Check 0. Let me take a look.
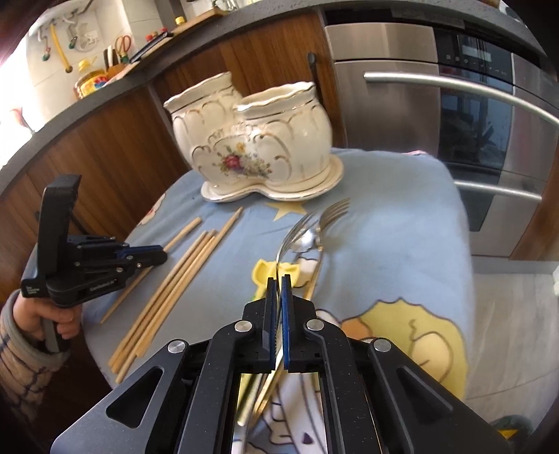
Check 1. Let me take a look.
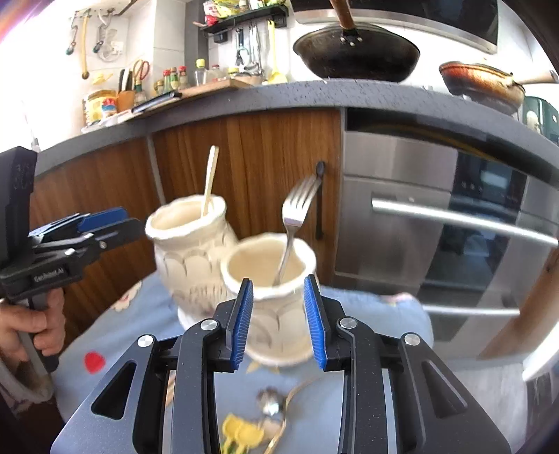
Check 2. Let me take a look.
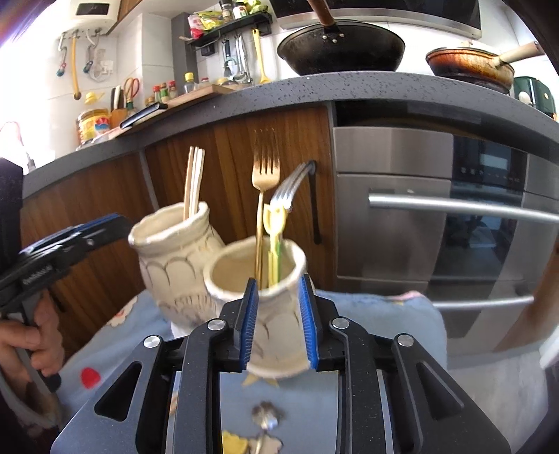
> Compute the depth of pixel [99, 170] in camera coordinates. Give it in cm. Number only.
35.4
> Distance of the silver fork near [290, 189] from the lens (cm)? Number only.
18.4
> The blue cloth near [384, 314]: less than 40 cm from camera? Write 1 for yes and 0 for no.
1
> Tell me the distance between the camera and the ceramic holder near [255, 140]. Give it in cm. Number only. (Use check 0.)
17.7
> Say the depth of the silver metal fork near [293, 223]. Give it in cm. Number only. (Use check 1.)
19.1
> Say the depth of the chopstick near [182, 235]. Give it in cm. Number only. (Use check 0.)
24.9
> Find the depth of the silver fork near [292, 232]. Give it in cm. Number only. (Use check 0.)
19.5
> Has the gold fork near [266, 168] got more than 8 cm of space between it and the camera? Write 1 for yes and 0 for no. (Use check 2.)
1
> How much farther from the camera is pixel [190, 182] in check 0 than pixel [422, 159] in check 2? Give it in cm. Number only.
6.8
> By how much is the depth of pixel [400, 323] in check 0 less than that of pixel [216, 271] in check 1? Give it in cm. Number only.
6.4
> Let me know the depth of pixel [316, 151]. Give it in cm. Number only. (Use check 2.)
33.0
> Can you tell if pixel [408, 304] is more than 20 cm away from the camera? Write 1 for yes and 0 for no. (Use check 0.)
0
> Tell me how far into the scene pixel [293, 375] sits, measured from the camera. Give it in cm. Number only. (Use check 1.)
19.1
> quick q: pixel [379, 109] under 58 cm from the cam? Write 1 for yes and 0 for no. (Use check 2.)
1
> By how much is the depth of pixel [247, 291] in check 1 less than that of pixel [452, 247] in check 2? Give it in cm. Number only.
20.7
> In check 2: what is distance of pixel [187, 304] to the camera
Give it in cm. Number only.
16.5
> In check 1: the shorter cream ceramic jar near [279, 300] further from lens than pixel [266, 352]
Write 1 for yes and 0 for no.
0
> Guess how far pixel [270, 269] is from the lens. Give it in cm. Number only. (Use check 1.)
21.6
